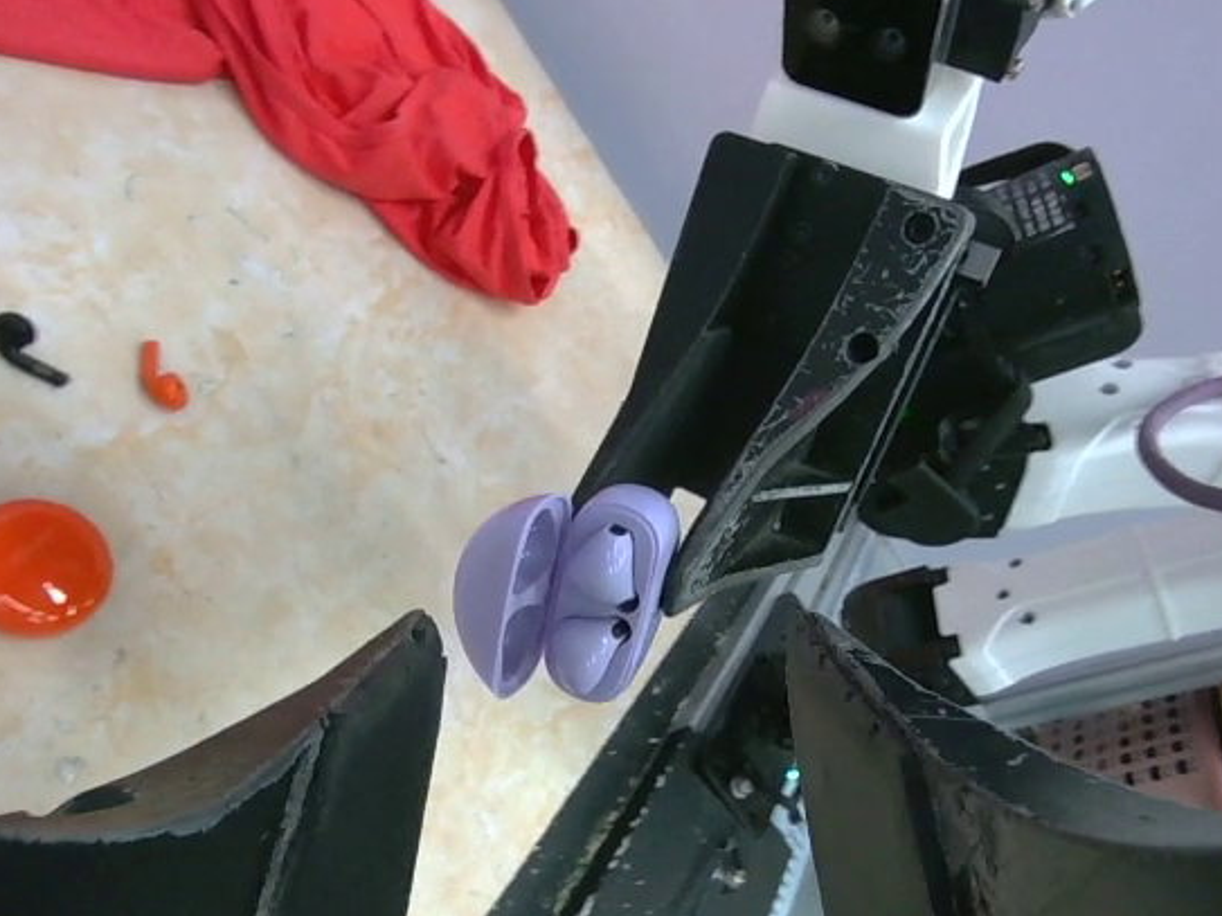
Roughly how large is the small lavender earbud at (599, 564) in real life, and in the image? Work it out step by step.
True size ~ 1.4 cm
Opposite edges: (598, 535), (602, 604)
Size in pixels = sqrt((602 - 598)**2 + (604 - 535)**2) = 69 px
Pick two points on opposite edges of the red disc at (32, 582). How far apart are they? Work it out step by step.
True size ~ 4.7 cm
Opposite edges: (32, 500), (32, 635)
Size in pixels = 635 - 500 = 135 px
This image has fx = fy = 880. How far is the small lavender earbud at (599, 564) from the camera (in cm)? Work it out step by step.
Depth = focal length * true size / size in pixels = 880 * 1.4 / 69 = 17.9 cm
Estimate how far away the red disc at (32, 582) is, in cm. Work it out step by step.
Depth = focal length * true size / size in pixels = 880 * 4.7 / 135 = 30.6 cm
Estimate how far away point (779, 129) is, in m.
0.242
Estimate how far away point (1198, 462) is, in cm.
34.5
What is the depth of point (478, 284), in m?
0.538
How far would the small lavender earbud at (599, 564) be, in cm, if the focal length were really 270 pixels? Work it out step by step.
Depth = focal length * true size / size in pixels = 270 * 1.4 / 69 = 5.5 cm
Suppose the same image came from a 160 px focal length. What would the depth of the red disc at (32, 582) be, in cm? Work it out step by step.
Depth = focal length * true size / size in pixels = 160 * 4.7 / 135 = 5.6 cm
